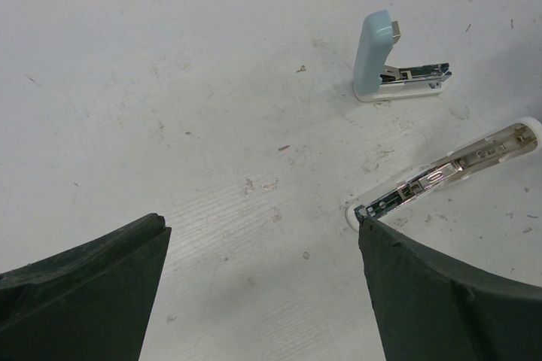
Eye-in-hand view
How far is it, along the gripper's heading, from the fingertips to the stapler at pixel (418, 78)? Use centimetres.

22.2

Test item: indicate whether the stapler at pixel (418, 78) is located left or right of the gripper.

right

